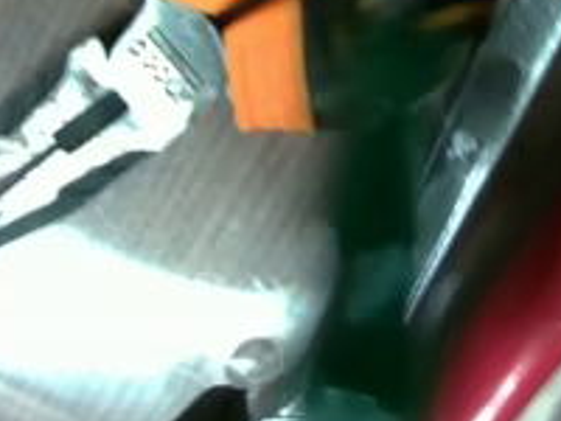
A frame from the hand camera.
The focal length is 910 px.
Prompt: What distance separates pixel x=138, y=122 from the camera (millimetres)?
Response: 128 mm or so.

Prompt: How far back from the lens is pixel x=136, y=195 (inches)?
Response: Its depth is about 5.7 in.

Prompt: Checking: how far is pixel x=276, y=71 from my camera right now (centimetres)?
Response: It's roughly 11.5 cm from the lens.

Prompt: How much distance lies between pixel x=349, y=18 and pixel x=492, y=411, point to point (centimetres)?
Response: It's about 5.9 cm.

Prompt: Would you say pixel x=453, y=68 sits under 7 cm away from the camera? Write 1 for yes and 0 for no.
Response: 0

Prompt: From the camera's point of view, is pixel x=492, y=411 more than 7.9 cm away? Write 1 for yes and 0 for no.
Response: 1

